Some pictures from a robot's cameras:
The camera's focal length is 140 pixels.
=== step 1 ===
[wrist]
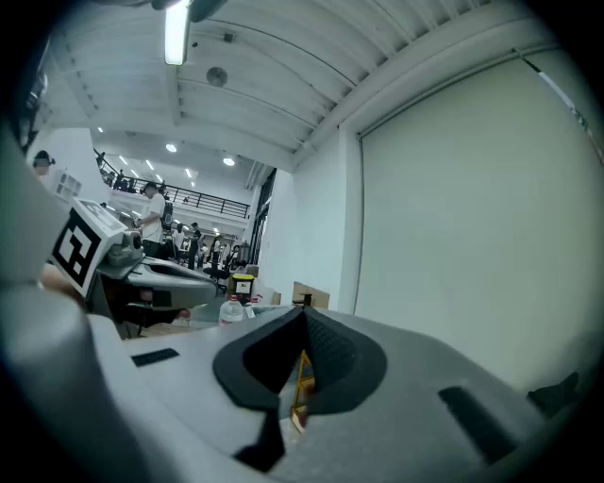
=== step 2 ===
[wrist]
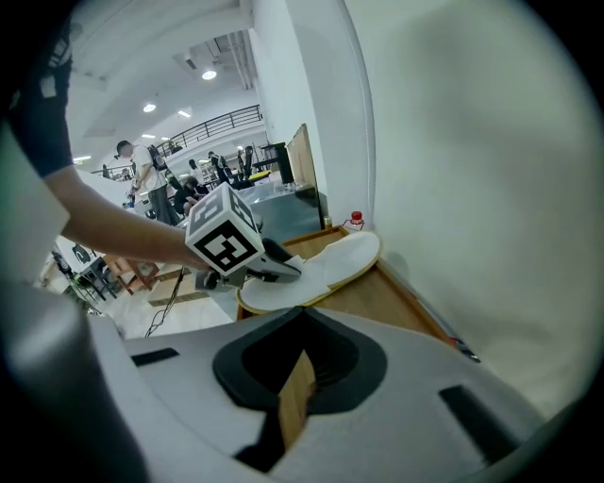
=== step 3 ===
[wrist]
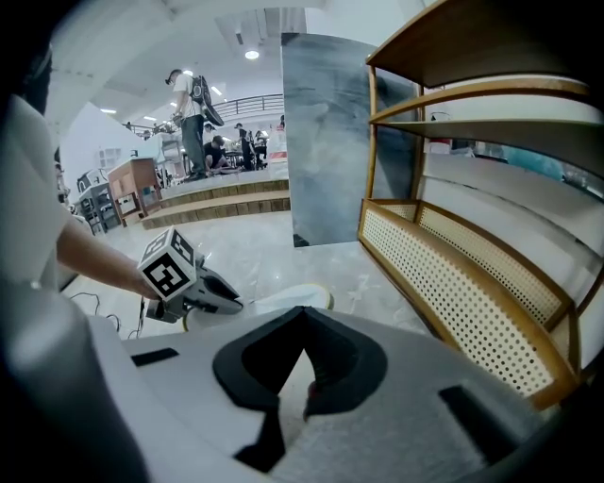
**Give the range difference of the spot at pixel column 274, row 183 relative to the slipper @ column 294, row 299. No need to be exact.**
3 feet

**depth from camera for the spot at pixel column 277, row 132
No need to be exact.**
4 feet

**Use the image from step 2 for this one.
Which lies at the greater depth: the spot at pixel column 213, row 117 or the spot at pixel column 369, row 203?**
The spot at pixel column 213, row 117

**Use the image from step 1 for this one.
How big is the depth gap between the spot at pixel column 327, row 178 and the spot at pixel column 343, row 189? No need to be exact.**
1 foot

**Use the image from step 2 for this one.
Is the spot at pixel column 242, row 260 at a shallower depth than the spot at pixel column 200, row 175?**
Yes

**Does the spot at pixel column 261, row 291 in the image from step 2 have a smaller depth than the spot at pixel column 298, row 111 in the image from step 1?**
Yes

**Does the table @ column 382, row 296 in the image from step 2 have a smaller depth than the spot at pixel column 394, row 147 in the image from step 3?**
Yes

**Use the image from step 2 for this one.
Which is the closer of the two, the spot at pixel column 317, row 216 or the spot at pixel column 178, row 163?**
The spot at pixel column 317, row 216

